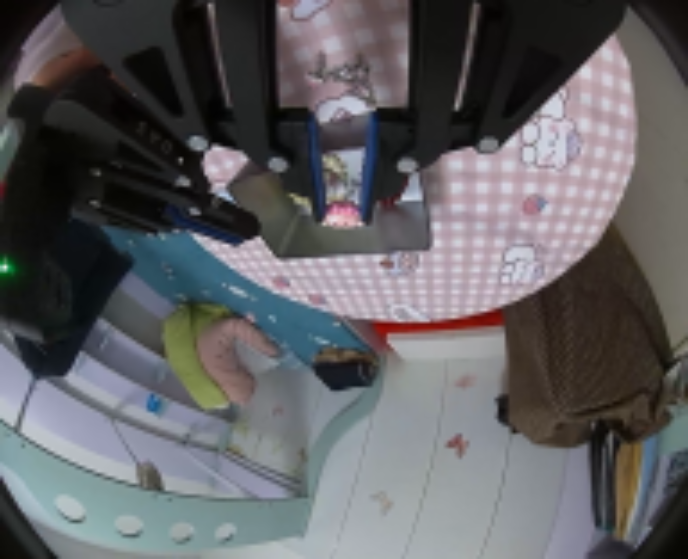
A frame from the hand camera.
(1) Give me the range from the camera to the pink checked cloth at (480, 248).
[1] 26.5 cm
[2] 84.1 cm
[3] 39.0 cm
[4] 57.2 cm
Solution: 1
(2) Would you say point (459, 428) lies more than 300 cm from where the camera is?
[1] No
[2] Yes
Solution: 1
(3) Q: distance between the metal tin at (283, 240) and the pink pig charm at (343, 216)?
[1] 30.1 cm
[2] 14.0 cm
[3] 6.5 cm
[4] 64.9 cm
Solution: 2
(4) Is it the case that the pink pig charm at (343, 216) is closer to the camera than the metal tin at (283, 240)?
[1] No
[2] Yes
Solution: 2
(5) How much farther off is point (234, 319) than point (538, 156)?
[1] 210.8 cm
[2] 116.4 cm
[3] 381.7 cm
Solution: 2
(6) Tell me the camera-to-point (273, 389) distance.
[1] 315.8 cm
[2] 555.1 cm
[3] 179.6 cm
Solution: 3
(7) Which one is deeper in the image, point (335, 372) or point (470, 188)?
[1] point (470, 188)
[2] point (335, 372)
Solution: 2
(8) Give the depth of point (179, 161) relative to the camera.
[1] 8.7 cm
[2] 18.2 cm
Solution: 1
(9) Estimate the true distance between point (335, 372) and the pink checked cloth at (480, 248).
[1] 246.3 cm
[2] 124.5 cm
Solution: 2
